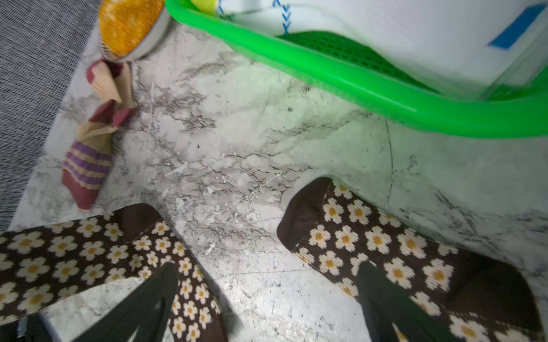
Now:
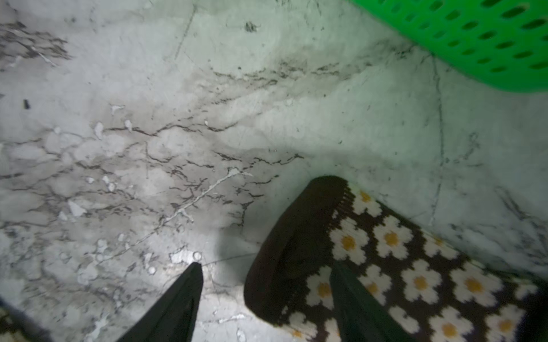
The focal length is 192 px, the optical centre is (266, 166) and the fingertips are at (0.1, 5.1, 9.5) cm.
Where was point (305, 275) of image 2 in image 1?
[308, 228]
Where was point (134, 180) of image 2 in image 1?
[234, 178]
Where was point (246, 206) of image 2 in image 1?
[282, 192]
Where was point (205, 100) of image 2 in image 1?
[267, 142]
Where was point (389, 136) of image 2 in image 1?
[359, 158]
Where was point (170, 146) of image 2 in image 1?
[251, 163]
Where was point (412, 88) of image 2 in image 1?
[373, 132]
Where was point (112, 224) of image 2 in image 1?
[223, 197]
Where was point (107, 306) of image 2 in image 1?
[216, 237]
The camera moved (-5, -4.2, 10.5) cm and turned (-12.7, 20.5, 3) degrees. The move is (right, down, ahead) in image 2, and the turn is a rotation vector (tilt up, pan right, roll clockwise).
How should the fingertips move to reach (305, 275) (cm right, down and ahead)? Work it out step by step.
Match in image 1: (308, 228)
Lens distortion: small
With the camera's turn undone = (308, 228) rotated by (12.7, -20.5, -3) degrees = (240, 182)
Parallax in y = 182 - 275 = -93 px
Pixels from centre = 182 - 166 = 16 px
Depth = (focal length * move down - pixels from centre * move ahead) / parallax = (192 * (-4.2) - 16 * 10.5) / (-93) = (-806.4 - 168) / (-93) = -974.4 / (-93) = 10.5 cm
Right of the camera ≈ 2.1 cm
Down from the camera ≈ 5.6 cm
From the fingertips = (right, down, depth) - fingertips = (2.1, 5.6, 10.5) - (0.1, 5.1, 9.5) = (2.0, 0.5, 1.0) cm
Would closing now pinch that exact spot? maybe
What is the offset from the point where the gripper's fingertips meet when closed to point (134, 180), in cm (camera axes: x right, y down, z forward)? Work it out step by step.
Match in image 1: (234, 178)
Lens distortion: small
With the camera's turn undone = (234, 178) rotated by (12.7, -20.5, -3) degrees = (154, 137)
Parallax in y = 137 - 180 = -43 px
Pixels from centre = 137 - 166 = -29 px
Depth = (focal length * move down - pixels from centre * move ahead) / parallax = (192 * (-4.2) - (-29) * 10.5) / (-43) = (-806.4 - (-304.5)) / (-43) = -501.9 / (-43) = 11.7 cm
Right of the camera = (x - centre x) * depth / focal length = (134 - 266) * 11.7 / 192 = -8.0 cm
Down from the camera = (y - centre y) * depth / focal length = (180 - 166) * 11.7 / 192 = 0.9 cm
From the fingertips = (right, down, depth) - fingertips = (-8.0, 0.9, 11.7) - (0.1, 5.1, 9.5) = (-8.1, -4.2, 2.2) cm
Would closing now pinch that exact spot? no
